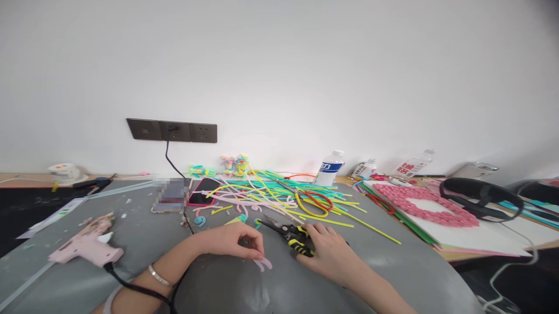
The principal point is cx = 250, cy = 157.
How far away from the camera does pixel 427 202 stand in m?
0.480

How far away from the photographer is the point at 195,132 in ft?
1.442

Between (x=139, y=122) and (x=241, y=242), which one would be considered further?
(x=139, y=122)

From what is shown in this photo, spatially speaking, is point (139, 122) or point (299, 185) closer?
point (139, 122)

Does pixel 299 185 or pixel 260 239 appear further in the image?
pixel 299 185

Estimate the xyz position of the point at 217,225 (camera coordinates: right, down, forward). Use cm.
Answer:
(-8.0, 22.0, 33.4)

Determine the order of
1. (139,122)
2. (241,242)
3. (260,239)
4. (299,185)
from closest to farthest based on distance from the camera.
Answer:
(260,239) < (241,242) < (139,122) < (299,185)

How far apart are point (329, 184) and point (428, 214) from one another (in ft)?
0.974

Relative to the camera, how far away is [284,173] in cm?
61.0

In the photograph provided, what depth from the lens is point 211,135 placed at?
451 mm

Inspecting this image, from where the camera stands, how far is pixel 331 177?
463mm

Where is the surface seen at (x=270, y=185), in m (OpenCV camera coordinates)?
(0.072, 0.133, 0.491)

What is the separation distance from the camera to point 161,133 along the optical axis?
429mm

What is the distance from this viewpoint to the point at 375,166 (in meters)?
0.574

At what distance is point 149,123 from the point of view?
40.5cm

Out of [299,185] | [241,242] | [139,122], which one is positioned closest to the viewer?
[241,242]

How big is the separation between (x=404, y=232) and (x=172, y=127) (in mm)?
767

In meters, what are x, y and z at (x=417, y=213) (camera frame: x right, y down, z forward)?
(0.510, 0.228, 0.416)

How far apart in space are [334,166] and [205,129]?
445 mm

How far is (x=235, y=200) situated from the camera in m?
0.402

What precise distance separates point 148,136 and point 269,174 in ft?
1.487

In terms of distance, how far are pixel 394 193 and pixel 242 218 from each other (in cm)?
57.0

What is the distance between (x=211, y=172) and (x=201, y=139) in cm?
17.8
